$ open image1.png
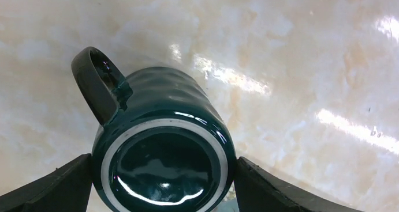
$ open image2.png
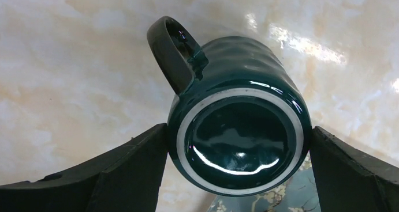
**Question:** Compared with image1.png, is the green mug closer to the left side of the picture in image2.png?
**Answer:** no

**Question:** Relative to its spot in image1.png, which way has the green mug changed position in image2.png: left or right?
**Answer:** right

